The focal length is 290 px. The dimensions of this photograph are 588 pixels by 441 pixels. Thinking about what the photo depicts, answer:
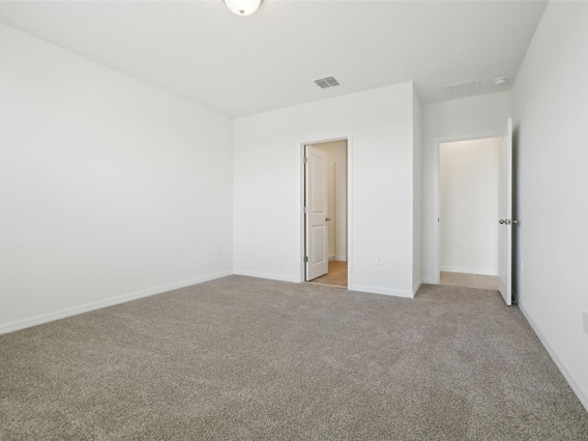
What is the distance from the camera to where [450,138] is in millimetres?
3936

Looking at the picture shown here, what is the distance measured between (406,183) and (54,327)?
12.4ft

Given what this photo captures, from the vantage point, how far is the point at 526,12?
2.18m

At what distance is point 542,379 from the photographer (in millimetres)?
1646

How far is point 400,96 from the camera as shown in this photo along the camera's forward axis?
11.2 ft

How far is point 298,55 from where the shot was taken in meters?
2.86

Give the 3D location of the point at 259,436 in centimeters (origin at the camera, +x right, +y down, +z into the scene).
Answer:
(-15, 94, 126)

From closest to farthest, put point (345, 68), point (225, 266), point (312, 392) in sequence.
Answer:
1. point (312, 392)
2. point (345, 68)
3. point (225, 266)

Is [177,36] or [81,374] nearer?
[81,374]

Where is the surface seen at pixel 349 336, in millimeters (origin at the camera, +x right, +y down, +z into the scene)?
(445, 931, 2289)

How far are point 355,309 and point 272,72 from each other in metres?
2.73

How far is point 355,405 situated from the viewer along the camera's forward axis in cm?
145

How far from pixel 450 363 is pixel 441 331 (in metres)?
0.56

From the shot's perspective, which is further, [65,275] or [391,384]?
[65,275]

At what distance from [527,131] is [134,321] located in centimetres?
408

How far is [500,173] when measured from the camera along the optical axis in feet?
11.4

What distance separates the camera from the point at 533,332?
2301mm

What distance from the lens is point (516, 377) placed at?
1670 millimetres

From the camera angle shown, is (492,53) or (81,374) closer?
(81,374)

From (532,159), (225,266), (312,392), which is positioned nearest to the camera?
(312,392)

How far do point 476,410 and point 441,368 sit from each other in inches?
15.6

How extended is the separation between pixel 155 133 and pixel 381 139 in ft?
9.22

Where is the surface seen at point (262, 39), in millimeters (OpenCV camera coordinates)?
(-281, -1629, 2603)
